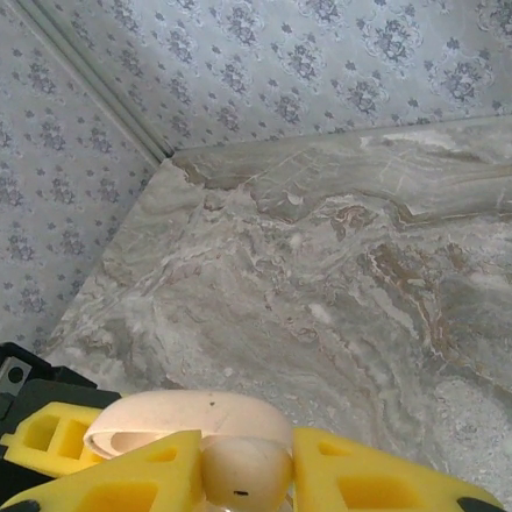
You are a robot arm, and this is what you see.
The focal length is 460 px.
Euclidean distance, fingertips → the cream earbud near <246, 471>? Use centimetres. 1.1cm
